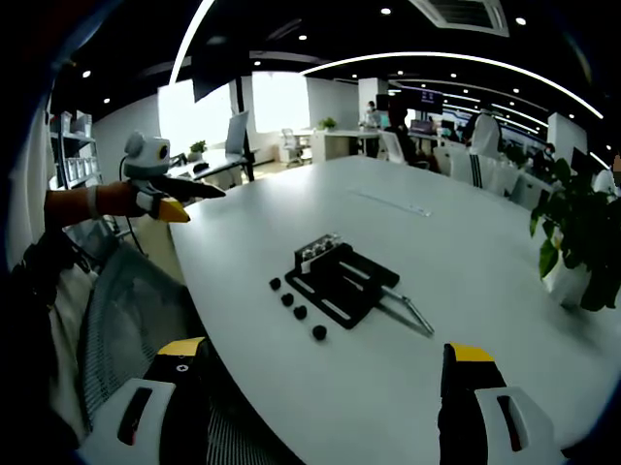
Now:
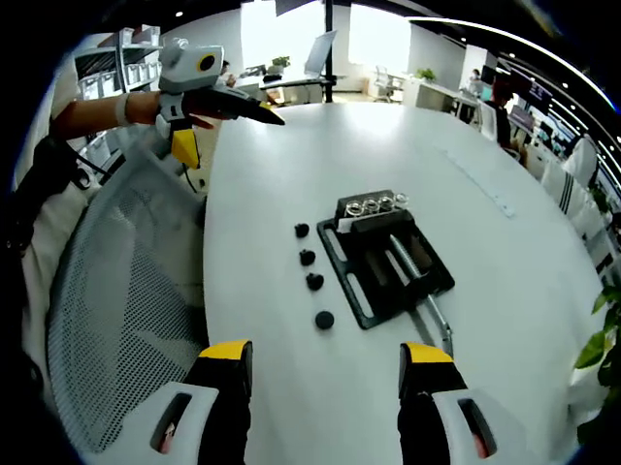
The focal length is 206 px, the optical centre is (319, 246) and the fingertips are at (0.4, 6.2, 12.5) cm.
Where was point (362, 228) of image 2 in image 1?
[318, 265]
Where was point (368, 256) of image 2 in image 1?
[330, 282]
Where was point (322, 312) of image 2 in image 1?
[315, 328]
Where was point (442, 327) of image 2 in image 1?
[402, 302]
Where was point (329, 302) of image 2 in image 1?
[316, 322]
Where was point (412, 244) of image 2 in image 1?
[358, 262]
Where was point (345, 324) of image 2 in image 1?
[334, 330]
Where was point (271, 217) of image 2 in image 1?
[247, 283]
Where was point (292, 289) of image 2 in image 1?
[285, 323]
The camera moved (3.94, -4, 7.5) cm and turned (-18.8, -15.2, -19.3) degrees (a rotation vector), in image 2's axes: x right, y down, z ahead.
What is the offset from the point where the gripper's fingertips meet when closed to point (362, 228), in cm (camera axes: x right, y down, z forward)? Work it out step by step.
In image 1: (318, 265)
Lens distortion: small
Corrected for the turn = (318, 265) rotated by (18.8, 15.2, 19.3) degrees = (379, 205)
Shift in y = 205 - 228 = -23 px
Pixels from centre = 205 - 246 = -41 px
Depth = (focal length * move down - pixels from centre * move ahead) / shift = (206 * (-4) - (-41) * 7.5) / (-23) = (-824 - (-307.5)) / (-23) = -516.5 / (-23) = 22.5 cm
Right of the camera = (x - centre x) * depth / focal length = (362 - 319) * 22.5 / 206 = 4.7 cm
Down from the camera = (y - centre y) * depth / focal length = (228 - 246) * 22.5 / 206 = -2.0 cm
Offset = (right, down, depth) - fingertips = (4.7, -2.0, 22.5) - (0.4, 6.2, 12.5) = (4.3, -8.2, 10.0) cm
Is that point where the fingertips would close? no
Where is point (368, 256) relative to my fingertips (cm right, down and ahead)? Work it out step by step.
In image 1: (330, 282)
Lens distortion: small
Corrected for the turn = (330, 282) rotated by (18.8, 15.2, 19.3) degrees = (384, 226)
Shift in y = 226 - 256 = -30 px
Pixels from centre = 226 - 246 = -20 px
Depth = (focal length * move down - pixels from centre * move ahead) / shift = (206 * (-4) - (-20) * 7.5) / (-30) = (-824 - (-150)) / (-30) = -674 / (-30) = 22.5 cm
Right of the camera = (x - centre x) * depth / focal length = (368 - 319) * 22.5 / 206 = 5.4 cm
Down from the camera = (y - centre y) * depth / focal length = (256 - 246) * 22.5 / 206 = 1.1 cm
Offset = (right, down, depth) - fingertips = (5.4, 1.1, 22.5) - (0.4, 6.2, 12.5) = (5.0, -5.1, 10.0) cm
Is that point where the fingertips would close? no
